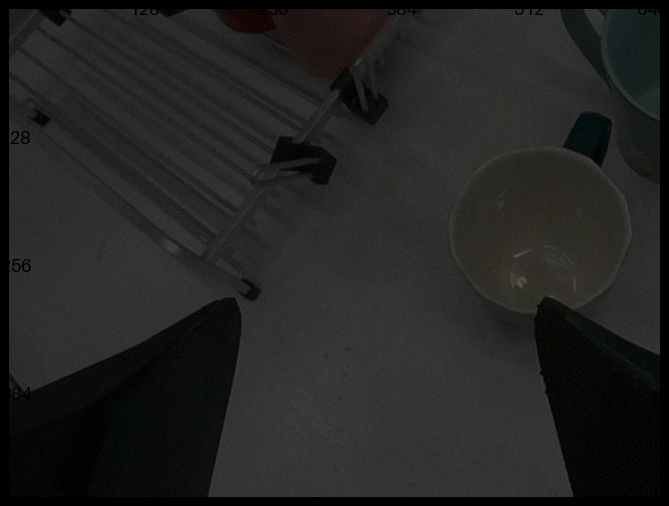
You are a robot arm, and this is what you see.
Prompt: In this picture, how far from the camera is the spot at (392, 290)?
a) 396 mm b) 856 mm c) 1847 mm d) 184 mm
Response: a

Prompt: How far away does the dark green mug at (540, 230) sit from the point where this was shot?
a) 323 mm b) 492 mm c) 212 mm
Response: a

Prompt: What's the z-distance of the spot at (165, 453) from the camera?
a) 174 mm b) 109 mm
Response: b

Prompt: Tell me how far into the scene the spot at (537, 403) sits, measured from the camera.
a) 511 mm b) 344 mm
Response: b

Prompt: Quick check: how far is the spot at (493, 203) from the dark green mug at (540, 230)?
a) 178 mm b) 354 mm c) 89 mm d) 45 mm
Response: d

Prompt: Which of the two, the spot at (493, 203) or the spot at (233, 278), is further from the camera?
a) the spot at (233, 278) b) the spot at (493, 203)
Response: a

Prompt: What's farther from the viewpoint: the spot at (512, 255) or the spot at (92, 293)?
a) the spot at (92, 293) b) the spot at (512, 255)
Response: a

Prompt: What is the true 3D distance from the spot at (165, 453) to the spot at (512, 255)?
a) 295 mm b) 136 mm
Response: a

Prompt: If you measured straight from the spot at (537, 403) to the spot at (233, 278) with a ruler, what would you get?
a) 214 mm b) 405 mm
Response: a

